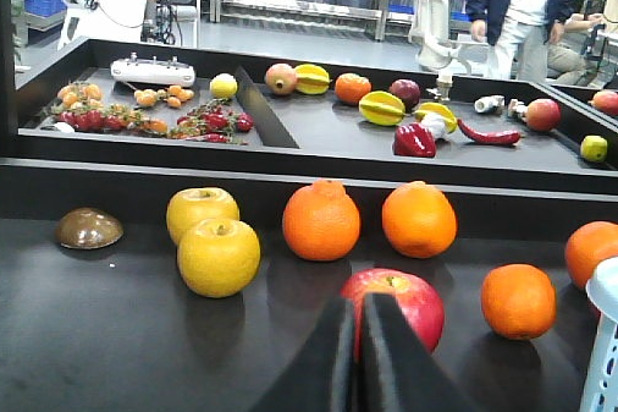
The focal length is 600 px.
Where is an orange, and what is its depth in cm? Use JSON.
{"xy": [321, 219], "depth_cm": 69.6}
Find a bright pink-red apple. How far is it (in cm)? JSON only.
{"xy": [541, 117], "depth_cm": 142.2}
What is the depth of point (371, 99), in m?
1.32
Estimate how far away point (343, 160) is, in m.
0.89
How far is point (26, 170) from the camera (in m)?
0.70
